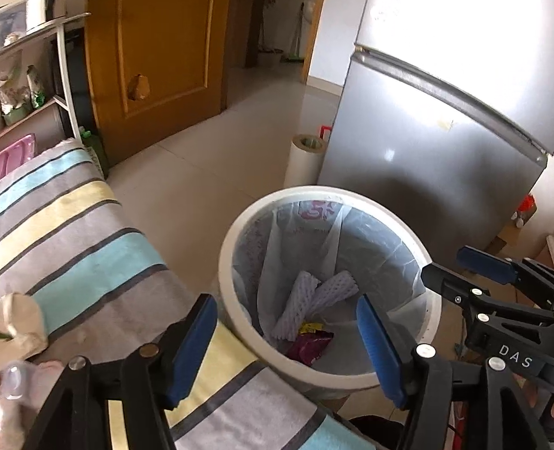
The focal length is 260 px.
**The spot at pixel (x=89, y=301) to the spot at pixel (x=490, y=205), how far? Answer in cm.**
66.8 centimeters

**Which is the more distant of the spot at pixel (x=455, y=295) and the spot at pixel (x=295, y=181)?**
the spot at pixel (x=295, y=181)

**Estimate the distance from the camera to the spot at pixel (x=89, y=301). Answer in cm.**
15.4 centimeters

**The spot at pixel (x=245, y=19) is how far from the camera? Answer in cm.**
204.3 centimeters

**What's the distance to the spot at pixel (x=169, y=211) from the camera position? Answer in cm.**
92.4 centimeters

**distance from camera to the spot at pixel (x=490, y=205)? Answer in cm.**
43.2 centimeters

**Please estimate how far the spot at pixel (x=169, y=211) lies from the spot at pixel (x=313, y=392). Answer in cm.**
87.5 centimeters

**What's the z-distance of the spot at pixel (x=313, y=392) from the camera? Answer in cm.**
18.7 centimeters

